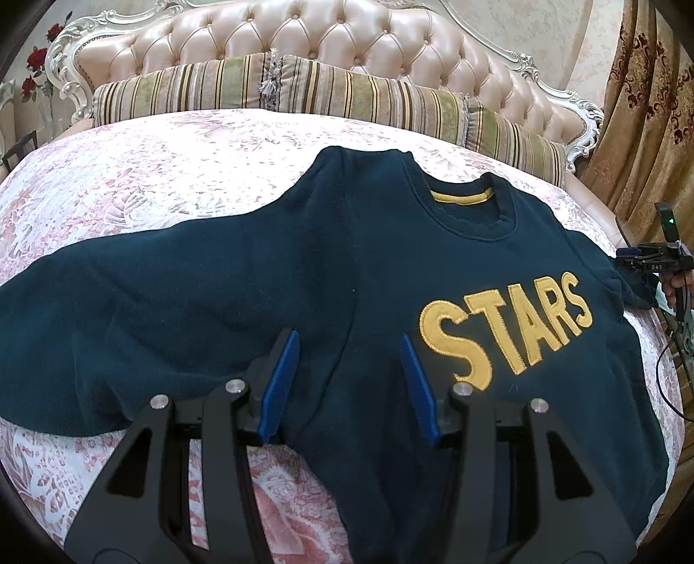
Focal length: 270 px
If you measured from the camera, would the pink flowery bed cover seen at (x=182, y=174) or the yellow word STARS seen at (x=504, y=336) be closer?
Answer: The yellow word STARS
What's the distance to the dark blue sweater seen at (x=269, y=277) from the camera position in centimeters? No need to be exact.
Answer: Around 14 cm
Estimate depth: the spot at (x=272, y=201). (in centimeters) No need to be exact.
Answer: Around 18 cm
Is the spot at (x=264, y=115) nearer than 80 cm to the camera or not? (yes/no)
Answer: Yes
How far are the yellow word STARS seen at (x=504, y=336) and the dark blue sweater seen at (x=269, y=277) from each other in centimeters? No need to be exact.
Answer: Around 15 cm
